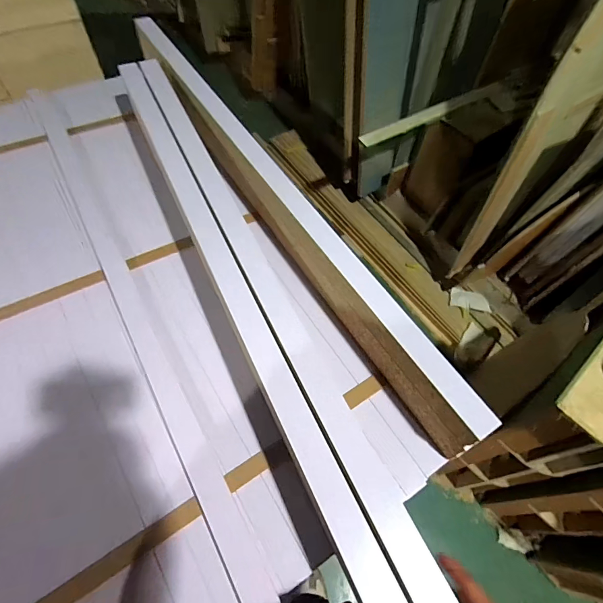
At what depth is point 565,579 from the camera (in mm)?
1228

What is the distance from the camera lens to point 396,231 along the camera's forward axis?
199.3 centimetres

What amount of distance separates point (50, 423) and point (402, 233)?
1.767 meters

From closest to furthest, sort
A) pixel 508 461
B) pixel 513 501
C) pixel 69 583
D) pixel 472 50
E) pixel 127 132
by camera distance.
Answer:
1. pixel 69 583
2. pixel 127 132
3. pixel 508 461
4. pixel 513 501
5. pixel 472 50

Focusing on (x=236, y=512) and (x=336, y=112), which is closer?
(x=236, y=512)

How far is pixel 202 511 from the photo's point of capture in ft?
1.645

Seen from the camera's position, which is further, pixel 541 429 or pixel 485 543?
pixel 485 543

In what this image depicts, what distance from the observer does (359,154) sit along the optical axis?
6.060 feet

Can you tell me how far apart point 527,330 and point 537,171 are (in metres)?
0.657

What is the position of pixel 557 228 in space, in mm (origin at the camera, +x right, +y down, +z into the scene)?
(959, -272, 1409)

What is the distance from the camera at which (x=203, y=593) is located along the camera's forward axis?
0.464 m

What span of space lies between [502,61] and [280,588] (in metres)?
1.919

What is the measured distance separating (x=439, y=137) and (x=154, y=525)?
1.703 m

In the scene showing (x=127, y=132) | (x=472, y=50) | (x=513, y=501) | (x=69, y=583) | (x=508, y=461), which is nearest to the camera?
(x=69, y=583)

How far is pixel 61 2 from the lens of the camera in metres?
1.691

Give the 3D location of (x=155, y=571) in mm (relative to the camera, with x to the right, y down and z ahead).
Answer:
(-185, 341, 475)

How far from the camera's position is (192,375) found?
1.981ft

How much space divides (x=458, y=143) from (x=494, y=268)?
0.564 metres

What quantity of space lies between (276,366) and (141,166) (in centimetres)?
60.4

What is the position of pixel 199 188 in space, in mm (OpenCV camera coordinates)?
(-182, -201, 669)

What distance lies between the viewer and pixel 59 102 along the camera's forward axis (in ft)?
3.157

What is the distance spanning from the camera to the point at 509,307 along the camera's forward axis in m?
1.673

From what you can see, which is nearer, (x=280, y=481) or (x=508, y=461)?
(x=280, y=481)
